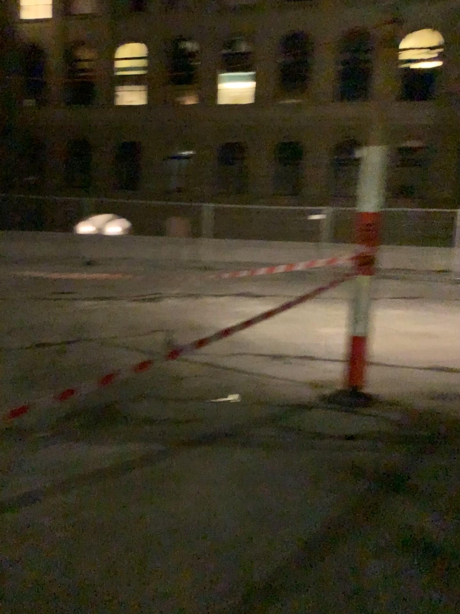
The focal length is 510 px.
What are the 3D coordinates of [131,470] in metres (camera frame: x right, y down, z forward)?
(-0.54, 0.95, 2.86)

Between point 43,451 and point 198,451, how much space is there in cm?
94

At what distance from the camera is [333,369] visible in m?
4.81

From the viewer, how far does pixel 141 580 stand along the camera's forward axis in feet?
6.50

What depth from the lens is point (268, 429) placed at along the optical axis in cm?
344

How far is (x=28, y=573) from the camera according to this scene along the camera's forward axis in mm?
2010

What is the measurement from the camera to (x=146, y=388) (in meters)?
4.21

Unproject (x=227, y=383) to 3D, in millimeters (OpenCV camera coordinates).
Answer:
(-13, 713, 4363)

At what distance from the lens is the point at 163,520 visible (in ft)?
7.79

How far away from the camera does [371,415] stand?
3744mm

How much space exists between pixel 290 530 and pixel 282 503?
0.22m

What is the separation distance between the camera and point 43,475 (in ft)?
9.18

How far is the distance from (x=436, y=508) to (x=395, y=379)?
2.19 meters

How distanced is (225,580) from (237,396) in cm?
213

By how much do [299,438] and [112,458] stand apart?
118 cm

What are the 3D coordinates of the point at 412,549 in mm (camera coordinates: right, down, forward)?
(786, 1068, 2191)

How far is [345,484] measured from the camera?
2725 mm
